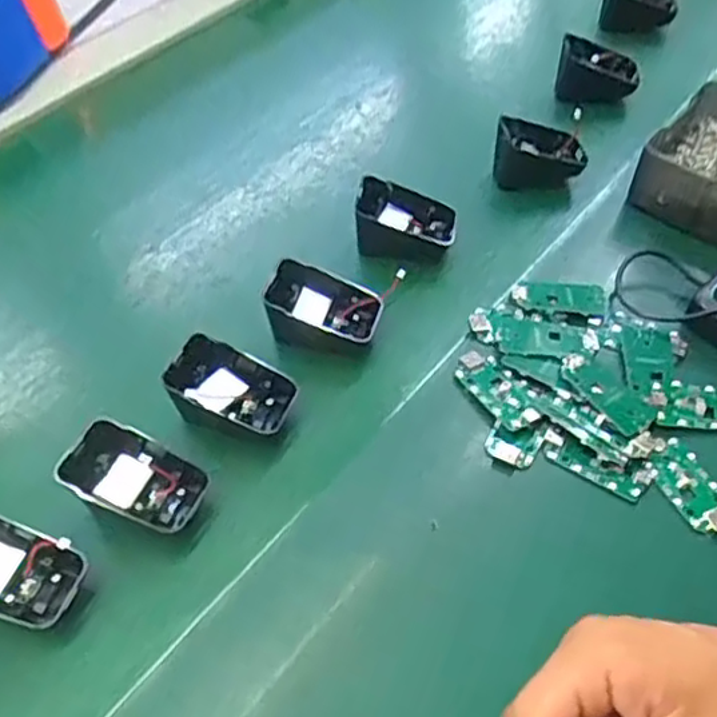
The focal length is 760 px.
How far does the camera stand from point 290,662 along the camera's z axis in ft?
1.159

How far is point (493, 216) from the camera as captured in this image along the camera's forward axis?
23.65 inches

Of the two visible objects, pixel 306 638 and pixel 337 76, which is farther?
pixel 337 76

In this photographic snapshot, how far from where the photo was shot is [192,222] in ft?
1.934

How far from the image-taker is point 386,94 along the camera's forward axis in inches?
27.11

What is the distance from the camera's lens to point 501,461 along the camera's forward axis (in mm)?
427

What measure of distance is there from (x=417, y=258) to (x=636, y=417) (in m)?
0.191

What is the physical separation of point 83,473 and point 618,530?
291mm

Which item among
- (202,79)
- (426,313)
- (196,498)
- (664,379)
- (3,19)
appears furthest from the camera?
(202,79)

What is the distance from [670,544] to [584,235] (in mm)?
243

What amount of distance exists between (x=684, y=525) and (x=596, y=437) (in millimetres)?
70

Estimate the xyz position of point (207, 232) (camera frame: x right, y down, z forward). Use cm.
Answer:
(-10.4, -8.4, 57.6)

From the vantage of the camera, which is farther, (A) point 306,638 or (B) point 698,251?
(B) point 698,251

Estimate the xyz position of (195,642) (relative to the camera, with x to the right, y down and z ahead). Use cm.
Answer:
(-7.9, 14.0, 36.3)

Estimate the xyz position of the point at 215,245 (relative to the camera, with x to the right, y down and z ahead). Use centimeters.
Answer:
(-9.6, -7.4, 55.9)

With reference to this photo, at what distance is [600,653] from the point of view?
23.8cm

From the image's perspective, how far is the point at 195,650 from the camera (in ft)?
1.178

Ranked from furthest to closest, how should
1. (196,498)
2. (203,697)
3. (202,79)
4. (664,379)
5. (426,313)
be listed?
1. (202,79)
2. (426,313)
3. (664,379)
4. (196,498)
5. (203,697)

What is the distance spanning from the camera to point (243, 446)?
456 mm

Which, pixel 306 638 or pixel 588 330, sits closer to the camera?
pixel 306 638

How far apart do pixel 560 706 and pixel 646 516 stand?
0.196 meters

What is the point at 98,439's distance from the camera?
1.353ft

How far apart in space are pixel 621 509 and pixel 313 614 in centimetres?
18.2
